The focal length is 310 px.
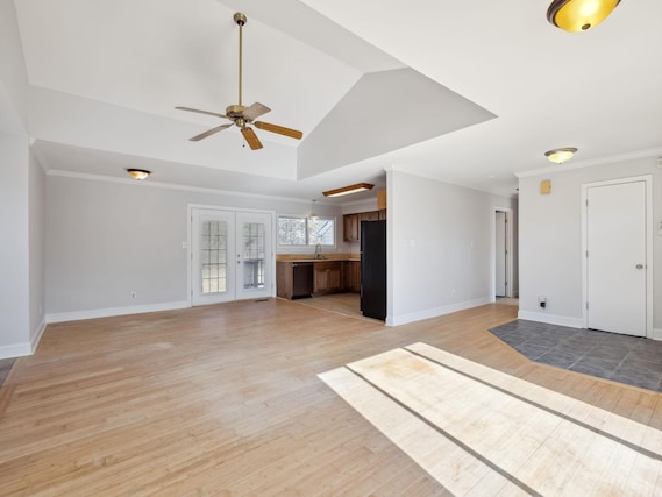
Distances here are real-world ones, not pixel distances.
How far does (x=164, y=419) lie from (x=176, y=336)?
2271mm

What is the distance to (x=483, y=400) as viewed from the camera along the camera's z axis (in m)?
2.42

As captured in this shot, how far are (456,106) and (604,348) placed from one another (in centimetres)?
335

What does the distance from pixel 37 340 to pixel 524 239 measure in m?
7.24

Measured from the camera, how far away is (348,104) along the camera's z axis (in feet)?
15.3

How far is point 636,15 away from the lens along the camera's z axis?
1733mm

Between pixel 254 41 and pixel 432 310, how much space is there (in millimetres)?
4735

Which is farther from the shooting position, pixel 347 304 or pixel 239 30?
pixel 347 304

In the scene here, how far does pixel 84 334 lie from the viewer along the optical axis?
4472 millimetres

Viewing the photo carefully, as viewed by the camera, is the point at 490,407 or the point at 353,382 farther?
the point at 353,382

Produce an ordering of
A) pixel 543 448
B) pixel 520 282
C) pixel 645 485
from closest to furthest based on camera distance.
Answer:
pixel 645 485
pixel 543 448
pixel 520 282

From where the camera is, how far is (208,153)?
4.83 metres

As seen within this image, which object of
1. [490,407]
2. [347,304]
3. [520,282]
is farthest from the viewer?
[347,304]

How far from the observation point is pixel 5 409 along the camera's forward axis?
245 cm

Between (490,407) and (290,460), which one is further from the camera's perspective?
(490,407)

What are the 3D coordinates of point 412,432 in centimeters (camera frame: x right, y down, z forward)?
(54, 122, 204)

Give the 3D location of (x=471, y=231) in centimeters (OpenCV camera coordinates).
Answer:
(287, -35, 622)

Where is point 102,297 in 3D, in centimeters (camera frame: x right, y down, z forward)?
(-403, 87, 563)

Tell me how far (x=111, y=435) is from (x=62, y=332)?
349 cm

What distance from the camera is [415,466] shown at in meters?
1.72

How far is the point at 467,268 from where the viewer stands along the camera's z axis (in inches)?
241

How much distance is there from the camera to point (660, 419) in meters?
2.12

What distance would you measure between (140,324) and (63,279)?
1587 millimetres
